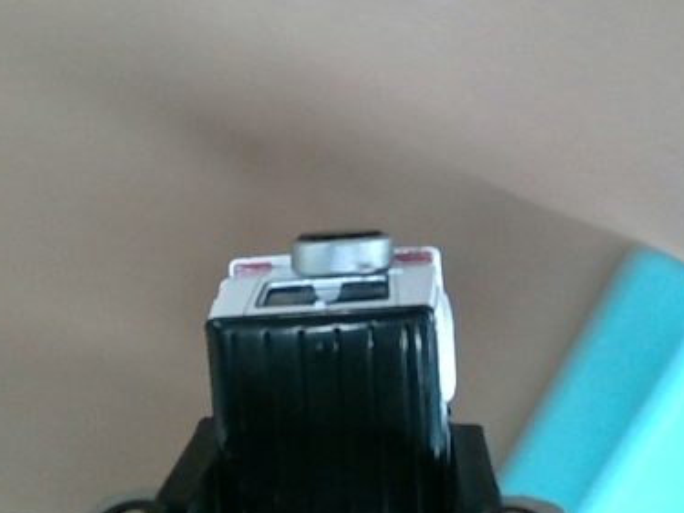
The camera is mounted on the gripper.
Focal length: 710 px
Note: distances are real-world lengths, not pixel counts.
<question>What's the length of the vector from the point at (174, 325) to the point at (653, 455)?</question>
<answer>31.6 cm</answer>
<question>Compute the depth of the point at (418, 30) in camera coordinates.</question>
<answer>36.8 cm</answer>
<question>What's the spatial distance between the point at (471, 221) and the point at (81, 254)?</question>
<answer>21.9 cm</answer>
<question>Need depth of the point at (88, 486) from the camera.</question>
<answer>44.7 cm</answer>
